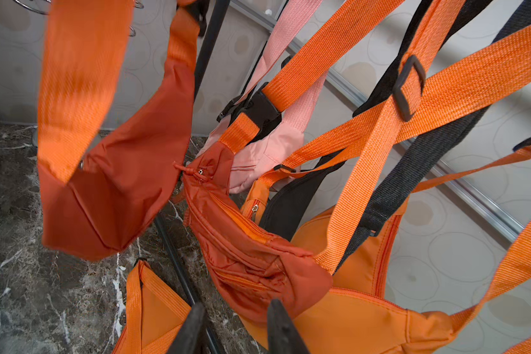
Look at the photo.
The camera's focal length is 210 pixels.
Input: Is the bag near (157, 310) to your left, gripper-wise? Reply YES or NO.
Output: YES
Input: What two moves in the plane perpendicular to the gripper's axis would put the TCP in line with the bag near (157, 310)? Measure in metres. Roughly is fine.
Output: The gripper should go 0.15 metres to the left and 0.28 metres down.
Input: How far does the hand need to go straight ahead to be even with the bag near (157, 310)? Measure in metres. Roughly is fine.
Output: I'd say 0.20 metres.
